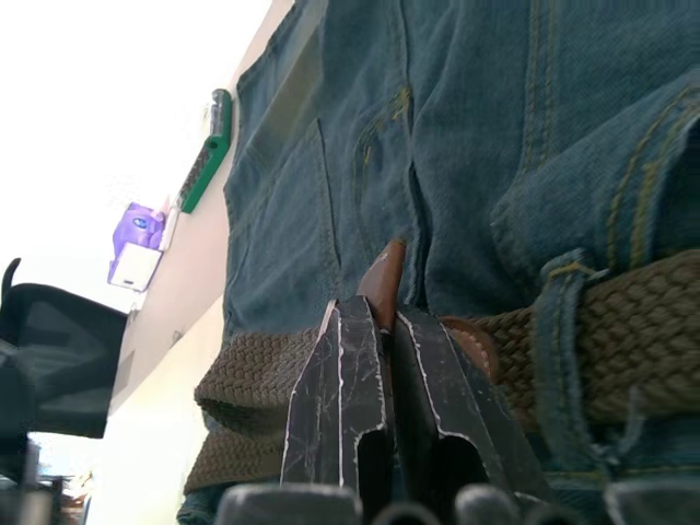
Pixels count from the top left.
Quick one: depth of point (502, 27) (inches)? It's about 6.5in away.
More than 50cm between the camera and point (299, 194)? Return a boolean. false
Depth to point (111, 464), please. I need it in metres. 0.575m, roughly.
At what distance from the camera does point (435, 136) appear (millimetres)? About 178mm from the camera.
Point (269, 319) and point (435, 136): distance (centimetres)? Approximately 16.5cm.
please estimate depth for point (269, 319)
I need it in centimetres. 28.3cm, roughly.
